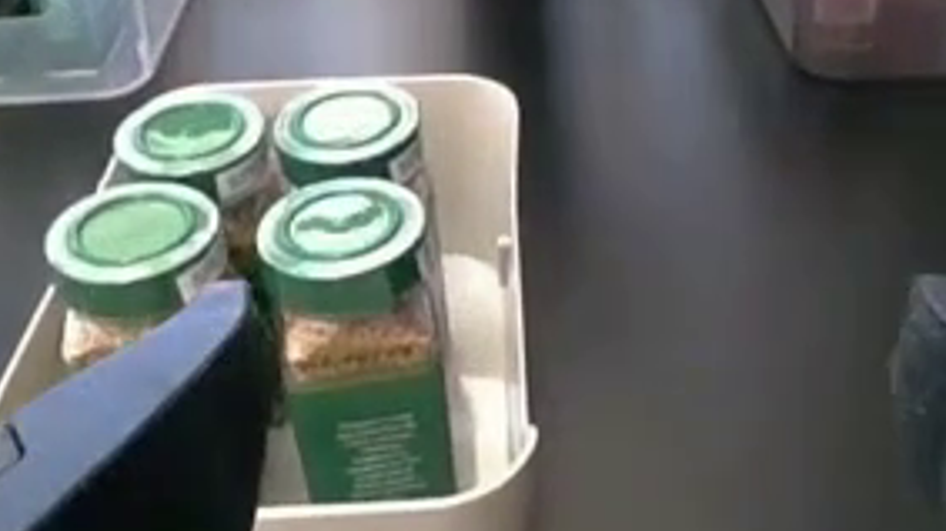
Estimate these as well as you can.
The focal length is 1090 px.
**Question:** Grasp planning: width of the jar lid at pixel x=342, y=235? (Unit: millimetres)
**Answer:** approx. 41 millimetres

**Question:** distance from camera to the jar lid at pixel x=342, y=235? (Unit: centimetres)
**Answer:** approx. 27.7 centimetres

